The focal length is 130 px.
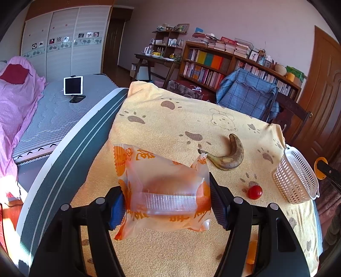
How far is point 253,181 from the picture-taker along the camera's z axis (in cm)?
23.8

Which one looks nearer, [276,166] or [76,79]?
[276,166]

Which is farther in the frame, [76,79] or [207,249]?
[76,79]

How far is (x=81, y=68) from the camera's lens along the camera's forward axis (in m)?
2.335

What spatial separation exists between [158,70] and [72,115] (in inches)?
91.96

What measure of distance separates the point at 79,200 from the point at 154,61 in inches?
86.85

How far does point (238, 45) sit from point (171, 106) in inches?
53.52

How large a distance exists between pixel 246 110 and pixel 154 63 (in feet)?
7.951

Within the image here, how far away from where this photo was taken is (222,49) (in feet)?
3.900

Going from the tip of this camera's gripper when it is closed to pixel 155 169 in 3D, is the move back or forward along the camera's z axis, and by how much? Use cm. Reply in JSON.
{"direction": "back", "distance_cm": 3.6}

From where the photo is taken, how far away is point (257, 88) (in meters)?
0.933

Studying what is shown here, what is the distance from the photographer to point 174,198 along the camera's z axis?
0.276ft

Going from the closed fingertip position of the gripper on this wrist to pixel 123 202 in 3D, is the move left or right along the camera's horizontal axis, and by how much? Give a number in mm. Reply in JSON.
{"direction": "left", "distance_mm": 33}

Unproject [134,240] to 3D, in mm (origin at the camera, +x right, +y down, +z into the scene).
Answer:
(-44, 123, 124)

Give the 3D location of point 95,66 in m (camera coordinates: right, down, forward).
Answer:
(-1.858, -1.852, 2.529)

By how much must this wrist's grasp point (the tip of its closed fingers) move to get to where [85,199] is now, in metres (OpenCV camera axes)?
(-0.111, 0.044, 0.006)

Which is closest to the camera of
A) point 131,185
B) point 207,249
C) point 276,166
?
point 131,185

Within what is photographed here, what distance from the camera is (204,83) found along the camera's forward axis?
5.345 ft

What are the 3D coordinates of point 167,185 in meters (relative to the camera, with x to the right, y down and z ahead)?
(-0.001, 0.032, 0.088)

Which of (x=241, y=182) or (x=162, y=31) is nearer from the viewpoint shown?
(x=241, y=182)

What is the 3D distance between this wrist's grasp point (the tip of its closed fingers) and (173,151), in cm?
12.0

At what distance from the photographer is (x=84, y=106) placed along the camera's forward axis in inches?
36.26

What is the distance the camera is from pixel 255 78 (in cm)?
93.3

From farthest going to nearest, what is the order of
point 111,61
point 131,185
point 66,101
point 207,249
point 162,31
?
point 111,61
point 162,31
point 66,101
point 207,249
point 131,185

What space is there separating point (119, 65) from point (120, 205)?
213.67 inches

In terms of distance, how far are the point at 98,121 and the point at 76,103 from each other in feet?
3.154

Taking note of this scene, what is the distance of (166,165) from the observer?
0.098 meters
